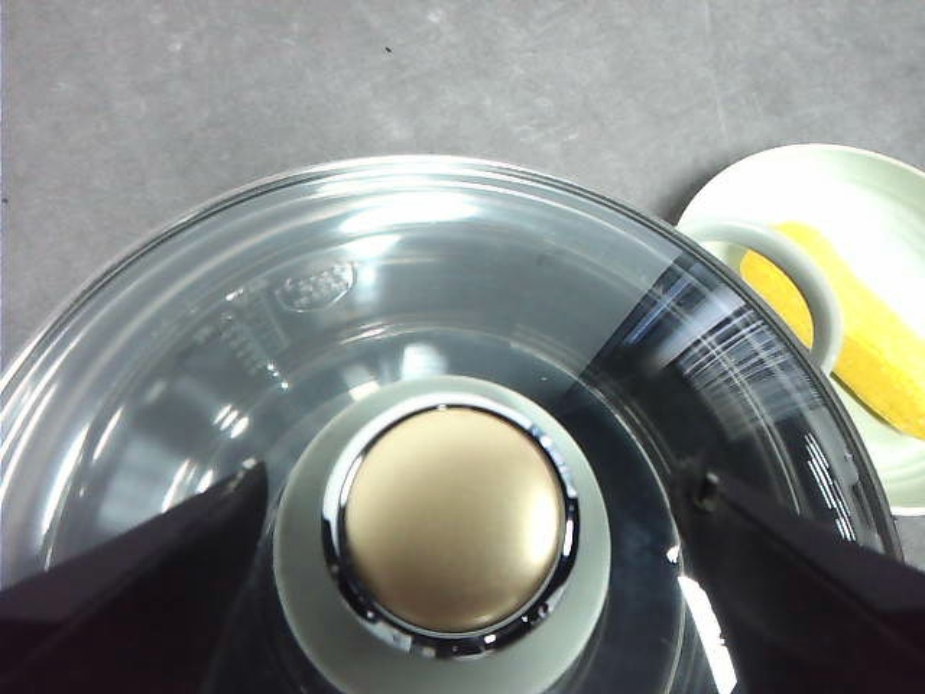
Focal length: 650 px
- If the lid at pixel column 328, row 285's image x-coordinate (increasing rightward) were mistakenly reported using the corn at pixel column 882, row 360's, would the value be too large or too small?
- Too large.
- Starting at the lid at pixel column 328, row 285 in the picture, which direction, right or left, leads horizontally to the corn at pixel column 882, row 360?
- Right.
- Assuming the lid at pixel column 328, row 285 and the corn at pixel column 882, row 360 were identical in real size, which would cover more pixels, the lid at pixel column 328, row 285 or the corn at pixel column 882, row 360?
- The lid.
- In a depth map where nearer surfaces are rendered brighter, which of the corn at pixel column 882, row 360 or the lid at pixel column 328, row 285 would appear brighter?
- The lid.
